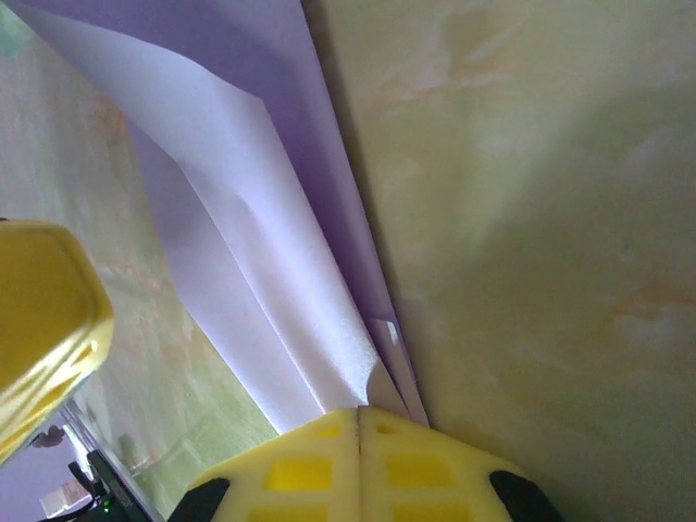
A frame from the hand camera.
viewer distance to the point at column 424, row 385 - 3 in
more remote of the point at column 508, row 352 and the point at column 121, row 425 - the point at column 121, row 425
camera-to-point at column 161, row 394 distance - 8 in
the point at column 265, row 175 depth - 3 in
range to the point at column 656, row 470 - 2 in
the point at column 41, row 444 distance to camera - 24 in
